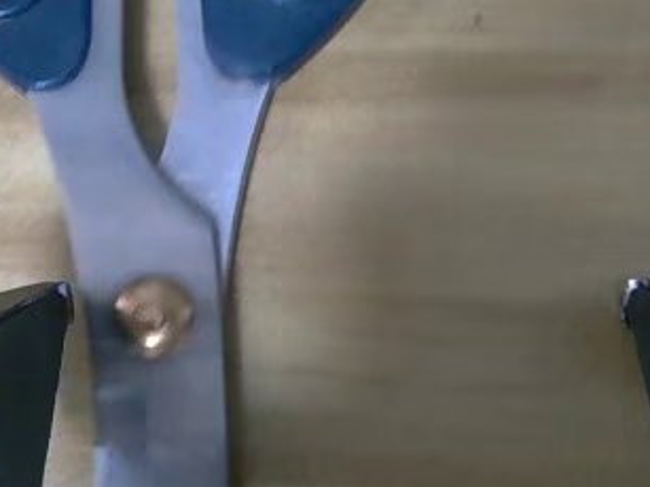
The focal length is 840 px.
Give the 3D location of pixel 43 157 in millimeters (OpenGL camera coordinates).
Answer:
(-38, 11, -110)

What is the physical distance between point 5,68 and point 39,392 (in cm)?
4.3

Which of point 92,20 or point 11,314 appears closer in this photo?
point 11,314

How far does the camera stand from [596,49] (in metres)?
0.108

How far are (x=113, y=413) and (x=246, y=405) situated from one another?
0.056 feet

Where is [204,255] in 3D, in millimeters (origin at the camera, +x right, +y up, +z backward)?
(-15, -2, -105)

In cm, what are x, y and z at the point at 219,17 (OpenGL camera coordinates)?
(-1.3, 2.8, -10.2)

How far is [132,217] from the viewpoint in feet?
0.347

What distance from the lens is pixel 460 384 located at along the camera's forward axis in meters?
0.108

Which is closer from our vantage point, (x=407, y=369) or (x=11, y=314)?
(x=11, y=314)

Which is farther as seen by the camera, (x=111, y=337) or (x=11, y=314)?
(x=111, y=337)

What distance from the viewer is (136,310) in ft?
0.343

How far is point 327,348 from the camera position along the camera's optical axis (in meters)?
0.108

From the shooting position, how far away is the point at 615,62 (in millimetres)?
108

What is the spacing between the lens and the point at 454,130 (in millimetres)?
108

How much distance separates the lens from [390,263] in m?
0.108

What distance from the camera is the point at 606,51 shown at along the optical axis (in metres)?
0.108

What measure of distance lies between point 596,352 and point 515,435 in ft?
0.048

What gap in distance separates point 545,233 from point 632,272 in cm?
1.2

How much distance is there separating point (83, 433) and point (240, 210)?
1.34 inches
